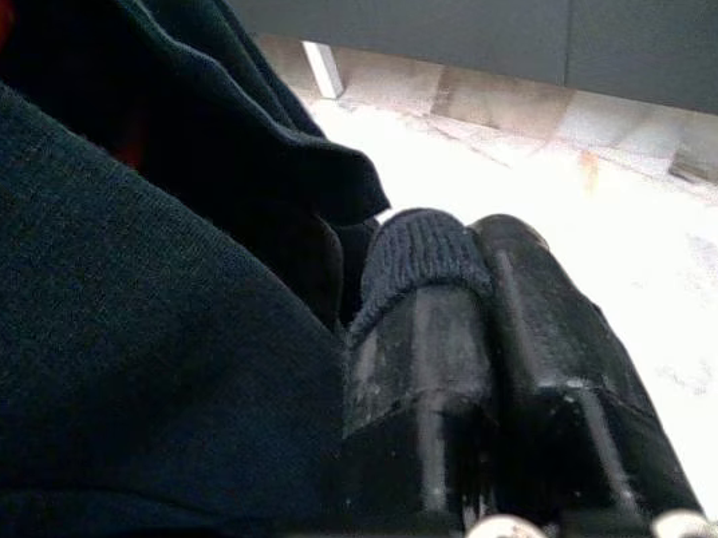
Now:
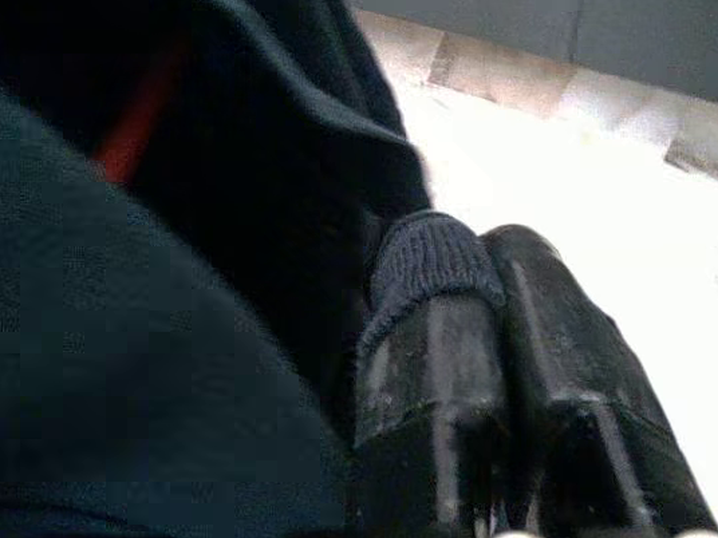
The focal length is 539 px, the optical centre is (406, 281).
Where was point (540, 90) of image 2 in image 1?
[539, 114]
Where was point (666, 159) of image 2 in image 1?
[670, 172]
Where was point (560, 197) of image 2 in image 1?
[567, 216]
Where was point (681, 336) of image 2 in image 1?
[698, 345]
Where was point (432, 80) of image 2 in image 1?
[434, 112]
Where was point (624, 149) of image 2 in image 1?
[627, 165]
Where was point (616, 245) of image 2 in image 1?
[627, 259]
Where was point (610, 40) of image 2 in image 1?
[602, 61]
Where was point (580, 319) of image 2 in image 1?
on the gripper
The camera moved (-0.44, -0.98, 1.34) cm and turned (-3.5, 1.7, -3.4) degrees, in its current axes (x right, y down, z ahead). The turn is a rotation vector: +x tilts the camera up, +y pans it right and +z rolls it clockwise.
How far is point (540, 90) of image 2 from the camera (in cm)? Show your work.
Same point in image 1: (539, 114)
Lens distortion: small
Corrected for the turn = (539, 114) rotated by (3.5, -1.7, 3.4) degrees = (535, 86)
Parallax in x = 535 − 540 = -5 px, too small to triangulate
Estimated depth ≈ 107.1 cm
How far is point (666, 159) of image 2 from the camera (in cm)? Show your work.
Same point in image 1: (670, 172)
Lens distortion: small
Corrected for the turn = (670, 172) rotated by (3.5, -1.7, 3.4) degrees = (661, 155)
Parallax in x = 661 − 666 = -5 px, too small to triangulate
Estimated depth ≈ 92.8 cm
